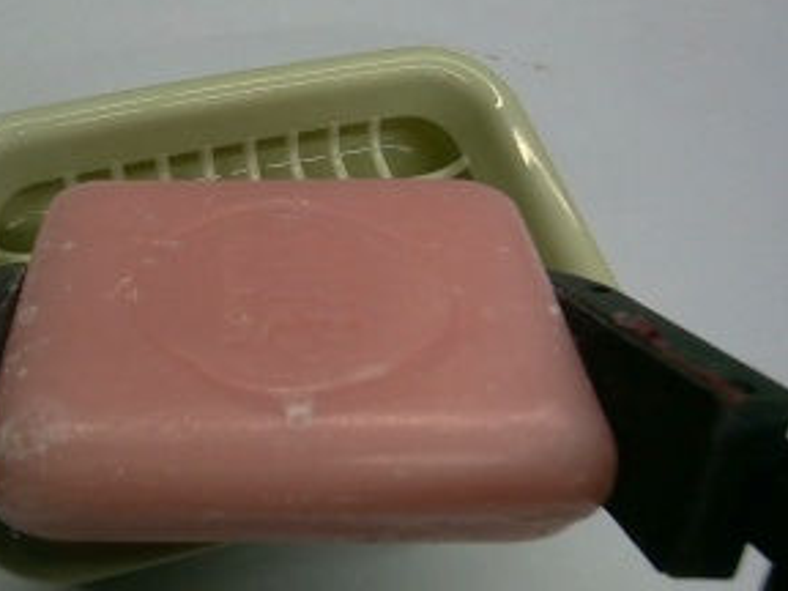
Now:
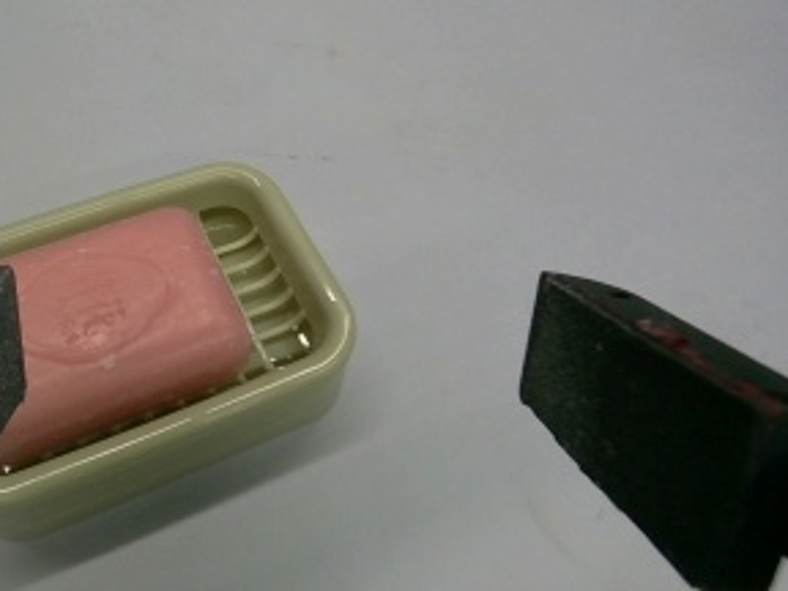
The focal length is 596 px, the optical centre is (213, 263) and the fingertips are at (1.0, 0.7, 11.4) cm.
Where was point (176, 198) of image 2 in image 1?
[356, 93]
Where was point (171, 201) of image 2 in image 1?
[348, 97]
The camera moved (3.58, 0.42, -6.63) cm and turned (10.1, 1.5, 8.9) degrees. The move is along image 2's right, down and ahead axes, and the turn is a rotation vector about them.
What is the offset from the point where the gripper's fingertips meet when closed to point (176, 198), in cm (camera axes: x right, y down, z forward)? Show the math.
In image 1: (356, 93)
Lens distortion: small
With the camera's turn undone = (356, 93) rotated by (-10.1, -1.5, -8.9) degrees = (316, 185)
Parallax in x = 316 − 176 = 140 px
Pixels from centre = 316 − 213 = 103 px
Depth = (focal length × move right − pixels from centre × move ahead) / parallax = (596 × 3.58 − 103 × (-6.63)) / 140 = (2133.68 − (-682.89)) / 140 = 2816.57 / 140 = 20.1 cm
Right of the camera = (x − centre x) × depth / focal length = (176 − 213) × 20.1 / 596 = -1.2 cm
Down from the camera = (y − centre y) × depth / focal length = (198 − 263) × 20.1 / 596 = -2.2 cm
From the fingertips = (right, down, depth) − fingertips = (-1.2, -2.2, 20.1) − (1.0, 0.7, 11.4) = (-2.2, -2.9, 8.7) cm
Between the fingers? no
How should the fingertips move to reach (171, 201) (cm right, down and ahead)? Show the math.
In image 1: (348, 97)
Lens distortion: small
With the camera's turn undone = (348, 97) rotated by (-10.1, -1.5, -8.9) degrees = (309, 189)
Parallax in x = 309 − 171 = 138 px
Pixels from centre = 309 − 213 = 96 px
Depth = (focal length × move right − pixels from centre × move ahead) / parallax = (596 × 3.58 − 96 × (-6.63)) / 138 = (2133.68 − (-636.48)) / 138 = 2770.16 / 138 = 20.1 cm
Right of the camera = (x − centre x) × depth / focal length = (171 − 213) × 20.1 / 596 = -1.4 cm
Down from the camera = (y − centre y) × depth / focal length = (201 − 263) × 20.1 / 596 = -2.1 cm
From the fingertips = (right, down, depth) − fingertips = (-1.4, -2.1, 20.1) − (1.0, 0.7, 11.4) = (-2.4, -2.8, 8.7) cm
Between the fingers? no
